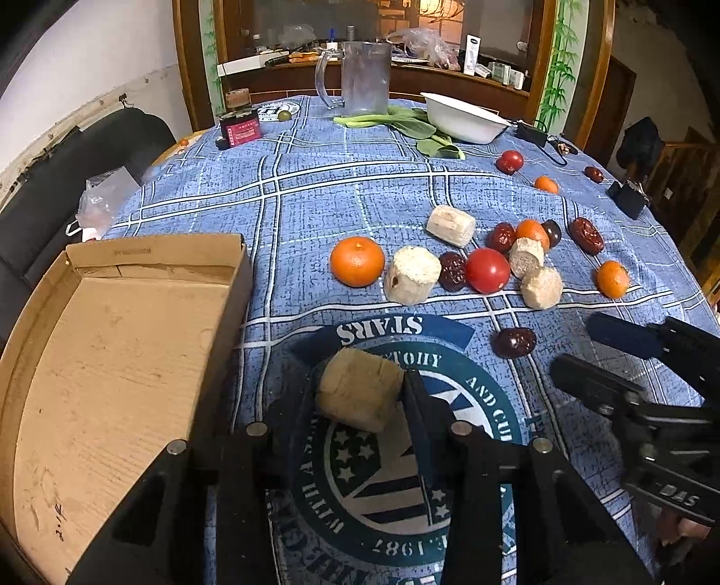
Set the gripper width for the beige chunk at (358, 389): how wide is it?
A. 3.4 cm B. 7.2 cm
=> A
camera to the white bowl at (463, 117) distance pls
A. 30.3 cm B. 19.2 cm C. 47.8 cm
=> A
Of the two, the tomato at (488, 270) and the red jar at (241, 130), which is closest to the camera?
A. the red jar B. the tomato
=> B
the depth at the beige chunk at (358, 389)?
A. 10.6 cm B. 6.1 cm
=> A
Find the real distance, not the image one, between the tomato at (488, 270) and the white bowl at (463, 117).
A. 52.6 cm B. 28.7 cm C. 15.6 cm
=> B
